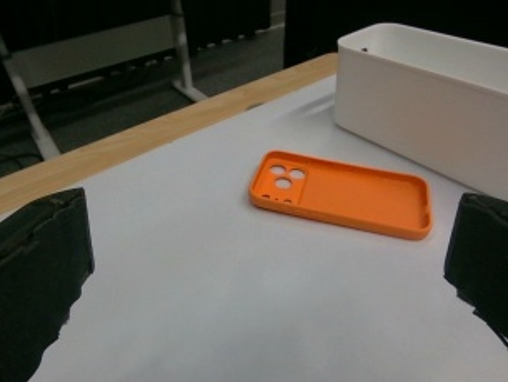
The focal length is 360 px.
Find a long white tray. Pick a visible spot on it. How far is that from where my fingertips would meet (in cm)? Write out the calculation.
Where the fingertips would meet: pixel (265, 214), depth ≈ 11.4 cm
Long white tray: pixel (465, 97), depth ≈ 29.0 cm
Ahead = object depth - fingertip depth = 29.0 - 11.4 = 17.6 cm
Right of the fingertips ≈ 17.7 cm
Down from the fingertips ≈ -8.3 cm
Straight-line distance = √(ahead² + right² + down²) = √(17.6² + 17.7² + (-8.3)²) = 26.3 cm
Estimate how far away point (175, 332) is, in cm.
23.7
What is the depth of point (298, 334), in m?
0.231
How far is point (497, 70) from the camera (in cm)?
34.2
